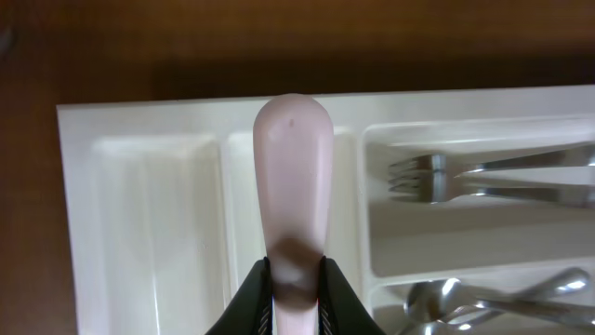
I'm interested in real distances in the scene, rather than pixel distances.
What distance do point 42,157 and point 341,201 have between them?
21.8 centimetres

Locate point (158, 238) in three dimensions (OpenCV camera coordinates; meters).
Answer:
(-0.105, 0.053, 0.225)

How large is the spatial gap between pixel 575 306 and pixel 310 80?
11.24 inches

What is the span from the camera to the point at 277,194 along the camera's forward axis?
8.3cm

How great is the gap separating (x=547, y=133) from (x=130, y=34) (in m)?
0.331

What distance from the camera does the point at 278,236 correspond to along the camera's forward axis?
0.087 metres

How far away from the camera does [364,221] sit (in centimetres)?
19.0

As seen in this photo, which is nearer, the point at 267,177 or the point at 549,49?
the point at 267,177

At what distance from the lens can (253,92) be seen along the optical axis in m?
0.227

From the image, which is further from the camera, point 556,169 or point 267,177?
point 556,169

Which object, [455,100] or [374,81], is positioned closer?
[455,100]

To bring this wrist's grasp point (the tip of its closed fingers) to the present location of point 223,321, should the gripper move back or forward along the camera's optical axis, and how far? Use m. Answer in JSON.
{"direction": "back", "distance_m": 0.036}

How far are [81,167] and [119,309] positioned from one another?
0.095 metres

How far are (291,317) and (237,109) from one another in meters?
0.122

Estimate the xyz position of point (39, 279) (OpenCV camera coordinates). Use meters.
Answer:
(-0.192, 0.082, 0.222)

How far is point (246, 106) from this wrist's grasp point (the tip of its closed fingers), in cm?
11.3

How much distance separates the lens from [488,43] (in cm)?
24.0

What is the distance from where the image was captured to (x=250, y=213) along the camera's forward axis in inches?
8.40

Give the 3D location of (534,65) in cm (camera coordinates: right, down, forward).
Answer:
(19.2, -8.4, 24.3)

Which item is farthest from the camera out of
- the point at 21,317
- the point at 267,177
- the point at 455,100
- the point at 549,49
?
the point at 549,49

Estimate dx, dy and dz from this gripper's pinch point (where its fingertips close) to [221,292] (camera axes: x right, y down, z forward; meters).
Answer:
(-0.058, 0.061, 0.135)

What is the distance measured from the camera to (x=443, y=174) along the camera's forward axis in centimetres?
23.1

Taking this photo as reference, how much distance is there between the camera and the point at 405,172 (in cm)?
22.7

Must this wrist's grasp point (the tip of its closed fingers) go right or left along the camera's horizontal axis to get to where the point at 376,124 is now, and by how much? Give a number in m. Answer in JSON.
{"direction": "right", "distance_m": 0.048}

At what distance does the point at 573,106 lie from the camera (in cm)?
19.6

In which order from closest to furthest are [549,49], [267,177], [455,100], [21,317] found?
[267,177] → [455,100] → [21,317] → [549,49]

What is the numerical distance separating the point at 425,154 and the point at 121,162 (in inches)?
8.63
